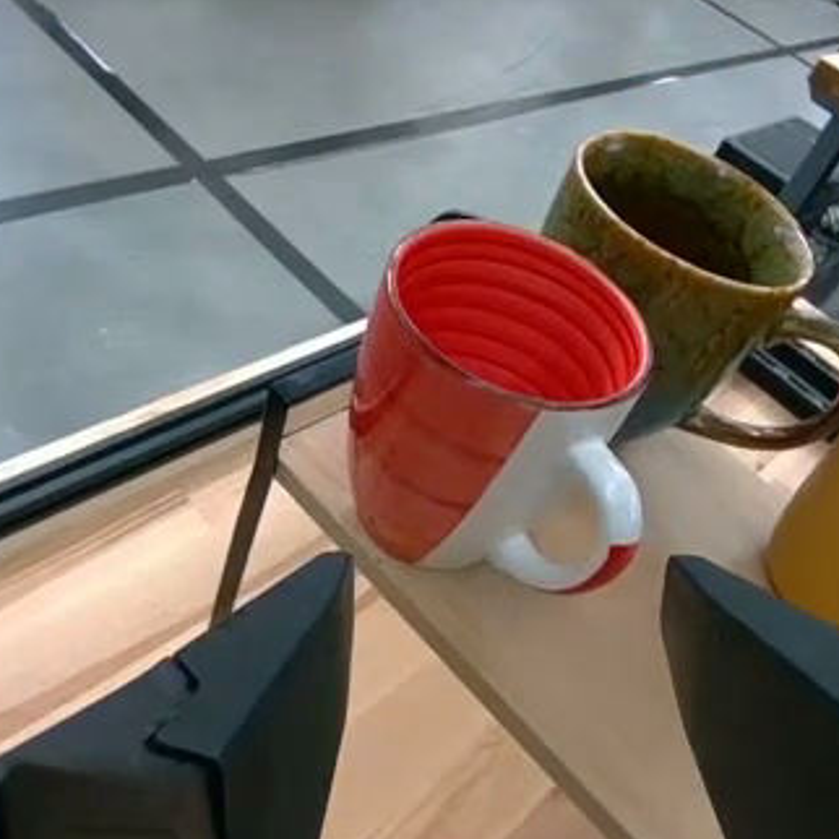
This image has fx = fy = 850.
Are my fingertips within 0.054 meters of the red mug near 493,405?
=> No.
